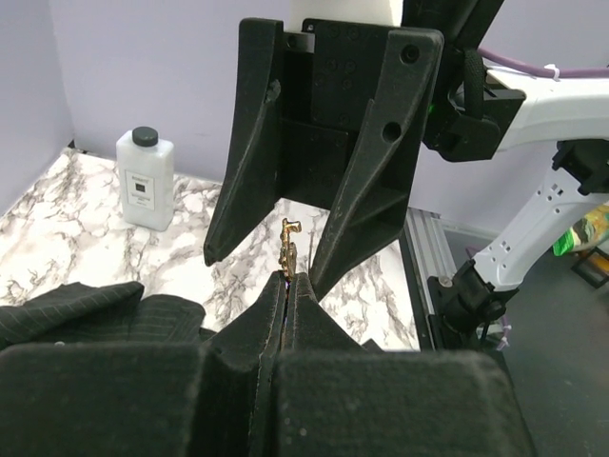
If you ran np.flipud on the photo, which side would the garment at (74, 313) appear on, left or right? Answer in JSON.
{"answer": "left"}
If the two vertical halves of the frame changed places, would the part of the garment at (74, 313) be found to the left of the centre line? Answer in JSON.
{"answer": "no"}
